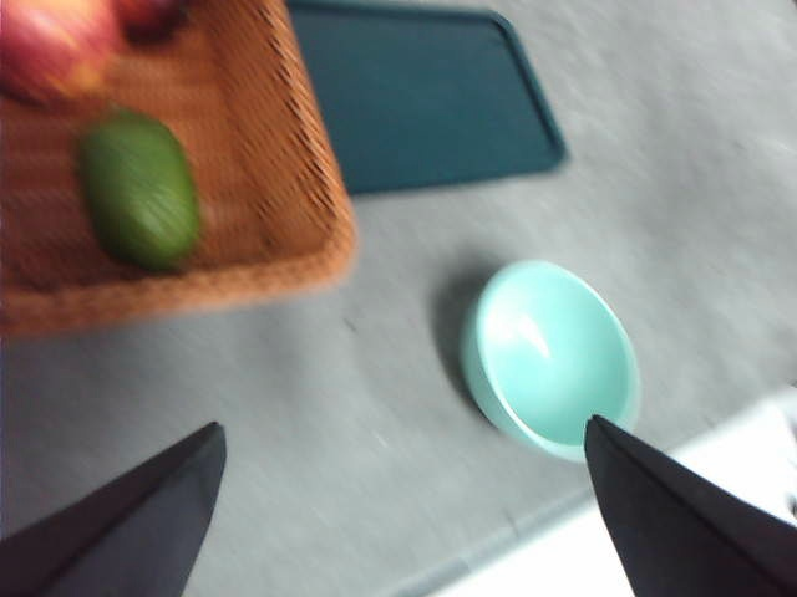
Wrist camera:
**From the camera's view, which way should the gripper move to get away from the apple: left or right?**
right

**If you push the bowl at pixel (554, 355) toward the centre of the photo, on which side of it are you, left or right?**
right

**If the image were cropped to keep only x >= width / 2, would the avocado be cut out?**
yes

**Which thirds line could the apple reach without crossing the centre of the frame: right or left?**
left

